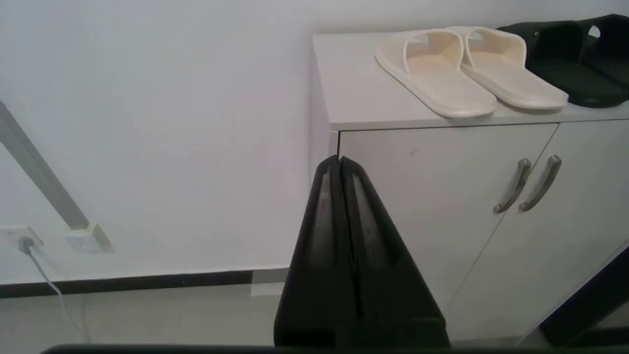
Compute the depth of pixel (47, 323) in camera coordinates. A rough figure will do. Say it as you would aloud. ninety-seven centimetres
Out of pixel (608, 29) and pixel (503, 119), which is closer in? pixel (503, 119)
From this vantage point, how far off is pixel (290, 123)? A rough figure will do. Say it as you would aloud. seventy centimetres
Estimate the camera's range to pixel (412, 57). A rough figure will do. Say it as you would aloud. forty-six centimetres
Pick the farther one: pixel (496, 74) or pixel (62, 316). pixel (62, 316)
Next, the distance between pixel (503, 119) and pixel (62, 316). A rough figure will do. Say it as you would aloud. one hundred twenty-eight centimetres
